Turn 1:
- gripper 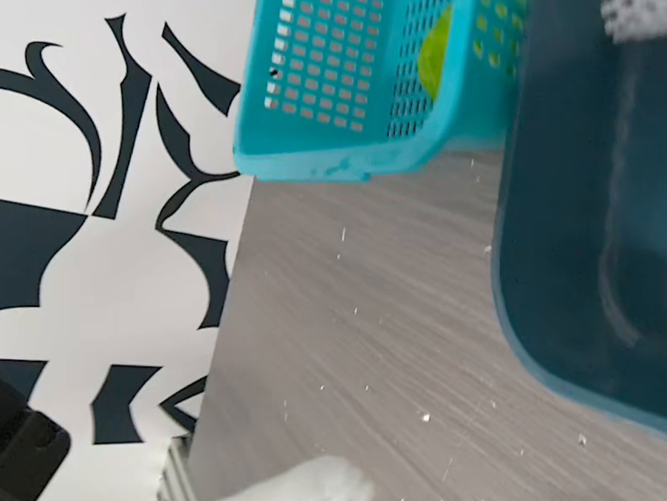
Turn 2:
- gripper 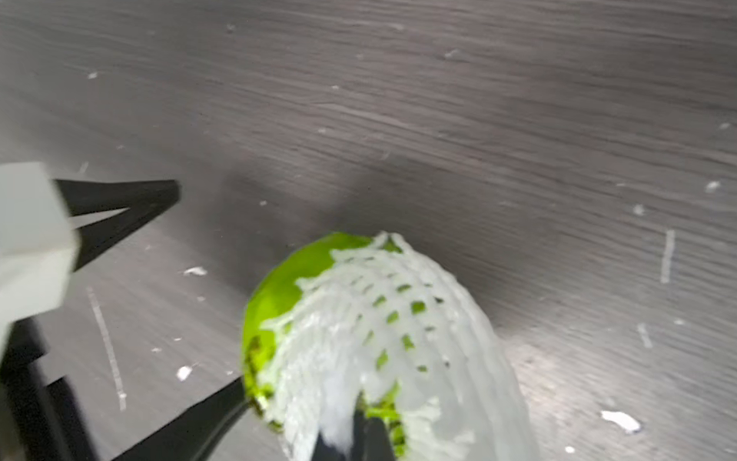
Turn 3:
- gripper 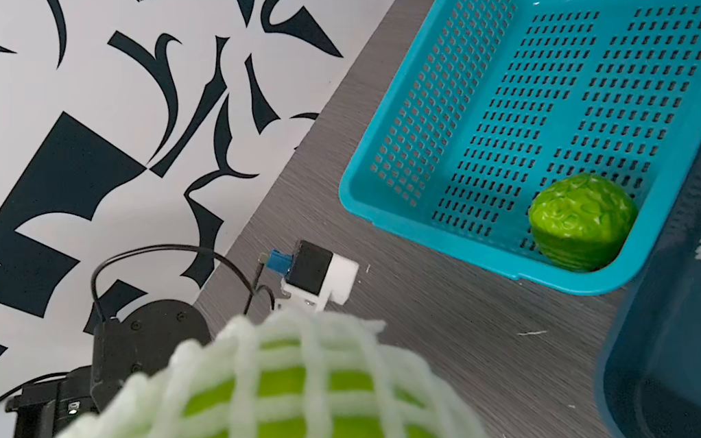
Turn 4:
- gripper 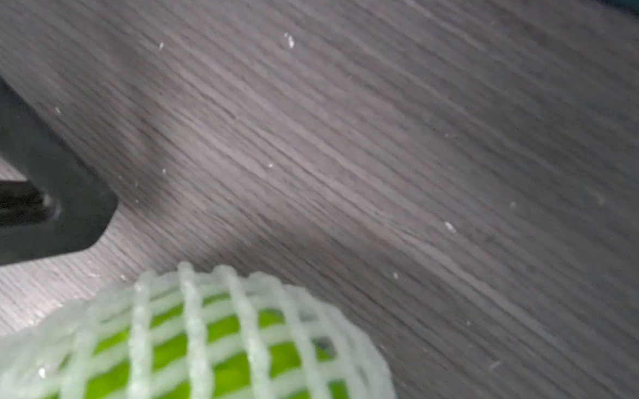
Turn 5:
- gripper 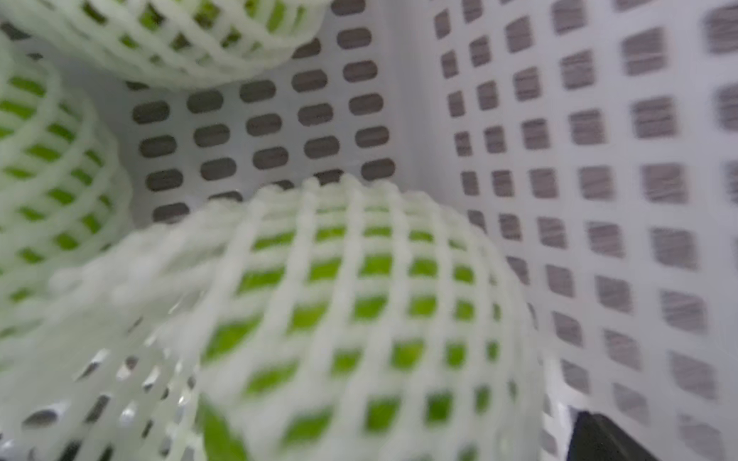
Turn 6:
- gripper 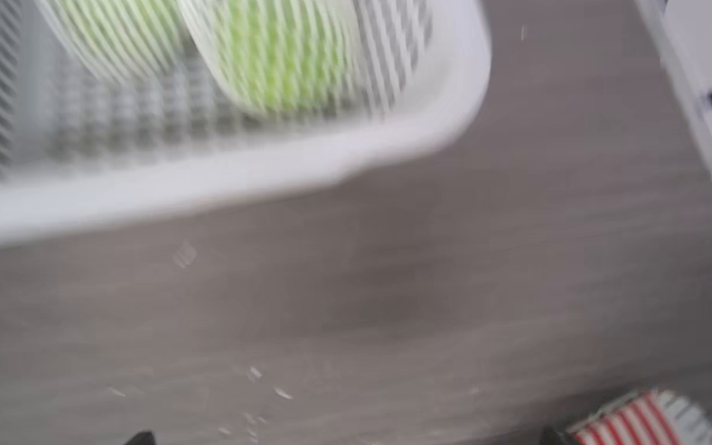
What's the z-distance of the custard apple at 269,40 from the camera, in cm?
20.2
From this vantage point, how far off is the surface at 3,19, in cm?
23.2
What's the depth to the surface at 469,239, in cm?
23.0
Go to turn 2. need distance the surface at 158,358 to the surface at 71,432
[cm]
12.5
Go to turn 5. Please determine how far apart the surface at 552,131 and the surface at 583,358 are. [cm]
4.7
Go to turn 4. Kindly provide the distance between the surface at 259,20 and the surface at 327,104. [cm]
3.2
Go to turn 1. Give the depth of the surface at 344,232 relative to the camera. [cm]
51.1
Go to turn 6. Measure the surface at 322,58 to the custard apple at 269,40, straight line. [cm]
2.9
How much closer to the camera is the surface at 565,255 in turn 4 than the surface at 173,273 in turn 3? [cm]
60.8
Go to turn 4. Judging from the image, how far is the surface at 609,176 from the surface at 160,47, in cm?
12.9
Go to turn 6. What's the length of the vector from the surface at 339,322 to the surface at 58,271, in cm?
15.8
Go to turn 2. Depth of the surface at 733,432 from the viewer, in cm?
17.4
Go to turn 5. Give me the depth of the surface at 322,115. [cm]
14.3
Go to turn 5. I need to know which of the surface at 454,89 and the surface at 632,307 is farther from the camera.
surface at 454,89
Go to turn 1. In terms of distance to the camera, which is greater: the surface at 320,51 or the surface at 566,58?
surface at 320,51
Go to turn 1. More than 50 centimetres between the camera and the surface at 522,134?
No
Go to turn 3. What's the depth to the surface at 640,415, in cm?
35.6
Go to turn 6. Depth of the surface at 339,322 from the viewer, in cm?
21.4
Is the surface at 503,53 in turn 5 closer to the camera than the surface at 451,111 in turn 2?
Yes
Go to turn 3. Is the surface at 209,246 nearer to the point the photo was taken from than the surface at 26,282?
No
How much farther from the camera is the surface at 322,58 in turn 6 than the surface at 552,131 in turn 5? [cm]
11.6
